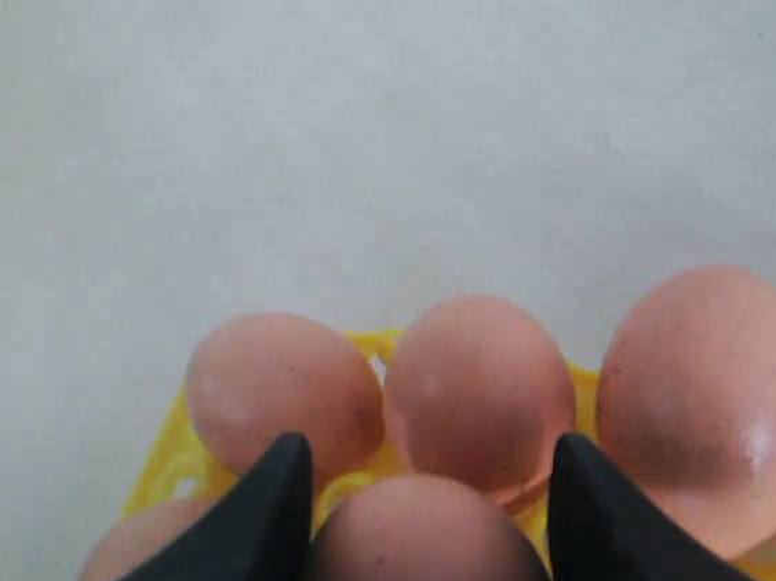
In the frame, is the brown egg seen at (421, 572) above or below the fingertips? below
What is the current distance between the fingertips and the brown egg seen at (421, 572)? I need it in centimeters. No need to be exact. roughly 3 cm
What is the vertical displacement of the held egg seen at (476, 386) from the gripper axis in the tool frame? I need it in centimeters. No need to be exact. 1 cm up
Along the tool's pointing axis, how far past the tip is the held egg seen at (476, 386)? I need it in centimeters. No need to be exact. roughly 2 cm
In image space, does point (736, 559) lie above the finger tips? no
